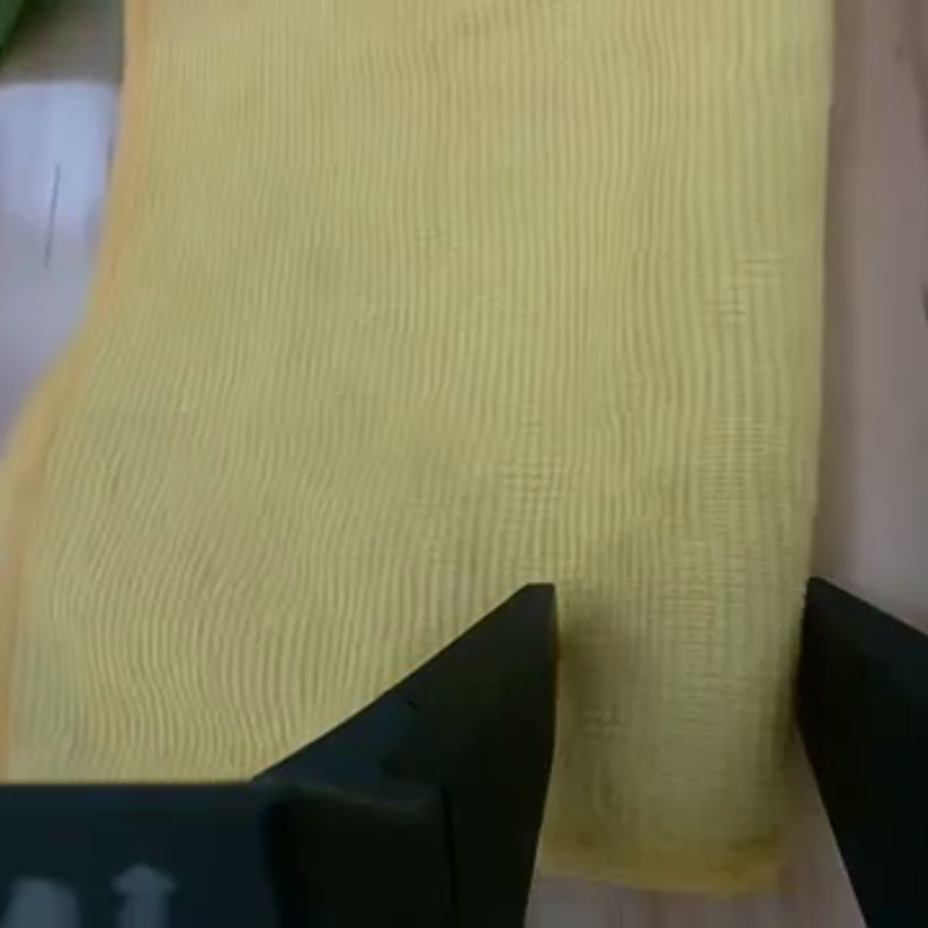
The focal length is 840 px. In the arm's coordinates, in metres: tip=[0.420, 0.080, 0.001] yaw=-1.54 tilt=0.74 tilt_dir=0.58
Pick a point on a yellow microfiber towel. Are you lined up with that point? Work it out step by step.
Yellow microfiber towel: pixel (431, 387)
Spot straight below the gripper: (670, 619)
Error right in the picture: about -0.038 m
Error up in the picture: about 0.037 m
Picture right, in the arm's axes = (cos(yaw), sin(yaw)) = (cos(-1.54), sin(-1.54)) = (0.031, -1.000)
Picture up, in the arm's axes = (-sin(yaw), cos(yaw)) = (1.000, 0.031)
Move = error right * picture right + error up * picture up = -0.038 * (0.031, -1.000) + 0.037 * (1.000, 0.031) = (0.036, 0.039) m
Target = tip + move = (0.420, 0.080) + (0.036, 0.039) = (0.456, 0.119) m
Distance to move = sqrt(0.036^2 + 0.039^2) = 0.053 m
Lined up (within 0.02 m)? 0.053 >= 0.02, so no
